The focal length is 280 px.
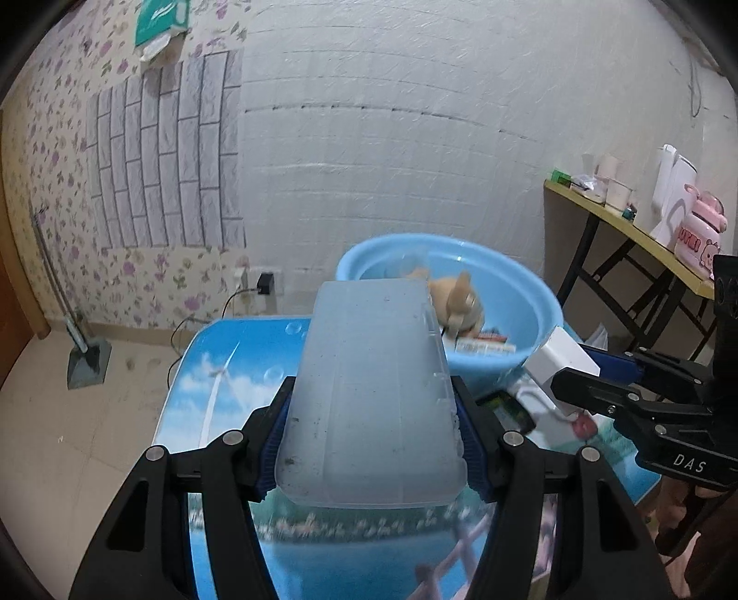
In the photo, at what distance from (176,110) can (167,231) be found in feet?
1.268

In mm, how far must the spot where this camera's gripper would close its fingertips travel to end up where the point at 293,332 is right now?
236

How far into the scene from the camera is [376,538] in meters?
0.159

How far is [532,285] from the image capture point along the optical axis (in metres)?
0.318

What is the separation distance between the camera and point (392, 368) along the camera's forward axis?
0.107m

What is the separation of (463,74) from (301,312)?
879 mm

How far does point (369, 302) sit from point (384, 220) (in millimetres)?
673

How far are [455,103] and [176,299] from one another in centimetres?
109.3

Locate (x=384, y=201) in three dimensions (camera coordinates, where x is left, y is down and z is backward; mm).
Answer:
(-37, -291, -728)

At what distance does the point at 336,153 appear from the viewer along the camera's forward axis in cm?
63.8

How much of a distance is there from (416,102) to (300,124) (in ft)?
0.970

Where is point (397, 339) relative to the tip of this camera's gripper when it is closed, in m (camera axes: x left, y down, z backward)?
(-0.012, -0.022, 0.012)

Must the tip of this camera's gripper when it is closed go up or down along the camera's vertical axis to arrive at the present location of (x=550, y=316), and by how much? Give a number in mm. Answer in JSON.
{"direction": "up", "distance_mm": 27}

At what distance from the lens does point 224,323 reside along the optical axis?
13.65 inches

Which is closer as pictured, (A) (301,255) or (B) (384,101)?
(B) (384,101)

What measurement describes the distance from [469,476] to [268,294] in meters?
0.824

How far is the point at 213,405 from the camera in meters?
0.244

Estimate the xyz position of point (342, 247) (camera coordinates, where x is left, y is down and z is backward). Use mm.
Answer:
(83, -178, -801)

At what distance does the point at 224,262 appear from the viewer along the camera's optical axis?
79.6 centimetres

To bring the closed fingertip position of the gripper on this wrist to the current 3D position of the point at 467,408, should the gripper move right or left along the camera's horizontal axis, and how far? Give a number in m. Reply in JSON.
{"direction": "right", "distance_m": 0.034}

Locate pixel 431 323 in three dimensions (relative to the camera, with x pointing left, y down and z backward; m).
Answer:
(-0.027, 0.006, -0.124)

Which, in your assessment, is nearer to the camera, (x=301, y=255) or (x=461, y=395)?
(x=461, y=395)

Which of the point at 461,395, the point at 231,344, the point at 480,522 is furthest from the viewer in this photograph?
the point at 231,344

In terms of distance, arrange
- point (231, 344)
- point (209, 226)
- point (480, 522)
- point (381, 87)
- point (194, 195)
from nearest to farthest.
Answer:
point (480, 522)
point (231, 344)
point (381, 87)
point (194, 195)
point (209, 226)

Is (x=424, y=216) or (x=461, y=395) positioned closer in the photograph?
(x=461, y=395)

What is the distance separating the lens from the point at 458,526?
0.167 metres

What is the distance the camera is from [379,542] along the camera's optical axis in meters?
0.157
